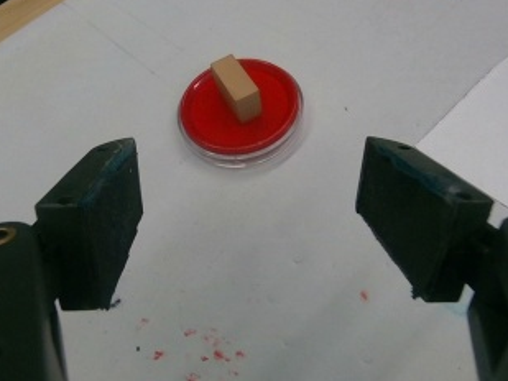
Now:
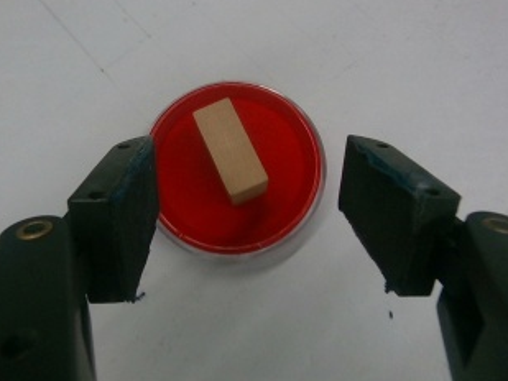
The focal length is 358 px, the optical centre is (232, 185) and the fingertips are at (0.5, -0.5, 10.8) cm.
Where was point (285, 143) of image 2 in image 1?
[273, 87]
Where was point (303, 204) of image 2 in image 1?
[287, 118]
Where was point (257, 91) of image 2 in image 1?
[253, 61]
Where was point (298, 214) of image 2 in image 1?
[284, 125]
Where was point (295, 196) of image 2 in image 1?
[281, 115]
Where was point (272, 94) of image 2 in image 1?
[263, 62]
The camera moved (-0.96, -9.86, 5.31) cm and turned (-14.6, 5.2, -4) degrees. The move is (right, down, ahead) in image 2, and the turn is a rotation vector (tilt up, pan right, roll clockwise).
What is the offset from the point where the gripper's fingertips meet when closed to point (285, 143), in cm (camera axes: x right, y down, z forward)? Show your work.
In image 1: (273, 87)
Lens distortion: small
With the camera's turn undone = (273, 87) rotated by (14.6, -5.2, 4) degrees = (254, -17)
Parallax in y = -17 - 143 = -160 px
Pixels from centre = -17 - 185 = -202 px
Depth = (focal length · move down - pixels from centre · move ahead) / parallax = (358 · (-9.86) - (-202) · 5.31) / (-160) = (-3529.88 - (-1072.62)) / (-160) = -2457.26 / (-160) = 15.4 cm
Right of the camera = (x - centre x) · depth / focal length = (285 - 232) · 15.4 / 358 = 2.3 cm
Down from the camera = (y - centre y) · depth / focal length = (143 - 185) · 15.4 / 358 = -1.8 cm
Offset = (right, down, depth) - fingertips = (2.3, -1.8, 15.4) - (0.5, -0.5, 10.8) = (1.8, -1.3, 4.6) cm
Between the fingers? no
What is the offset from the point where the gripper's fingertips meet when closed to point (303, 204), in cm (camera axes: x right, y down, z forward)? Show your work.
In image 1: (287, 118)
Lens distortion: small
With the camera's turn undone = (287, 118) rotated by (14.6, -5.2, 4) degrees = (265, 21)
Parallax in y = 21 - 204 = -183 px
Pixels from centre = 21 - 185 = -164 px
Depth = (focal length · move down - pixels from centre · move ahead) / parallax = (358 · (-9.86) - (-164) · 5.31) / (-183) = (-3529.88 - (-870.84)) / (-183) = -2659.04 / (-183) = 14.5 cm
Right of the camera = (x - centre x) · depth / focal length = (303 - 232) · 14.5 / 358 = 2.9 cm
Down from the camera = (y - centre y) · depth / focal length = (204 - 185) · 14.5 / 358 = 0.8 cm
Offset = (right, down, depth) - fingertips = (2.9, 0.8, 14.5) - (0.5, -0.5, 10.8) = (2.4, 1.3, 3.7) cm
Between the fingers? no
